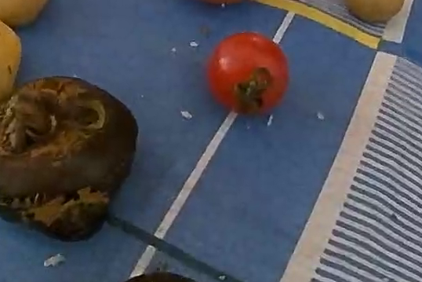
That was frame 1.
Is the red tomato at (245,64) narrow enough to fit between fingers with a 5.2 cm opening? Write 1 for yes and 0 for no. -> 1
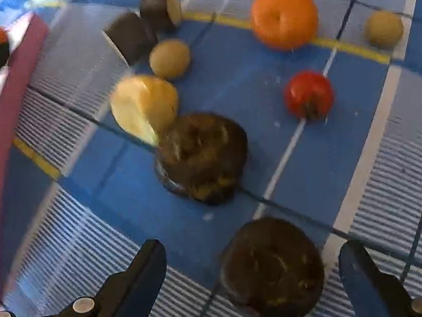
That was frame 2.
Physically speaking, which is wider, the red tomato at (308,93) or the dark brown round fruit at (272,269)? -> The dark brown round fruit
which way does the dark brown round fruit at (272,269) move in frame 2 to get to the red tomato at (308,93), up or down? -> Up
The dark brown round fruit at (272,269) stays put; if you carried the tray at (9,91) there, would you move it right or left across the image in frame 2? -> Right
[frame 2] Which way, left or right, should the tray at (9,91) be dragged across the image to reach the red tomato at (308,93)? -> Right
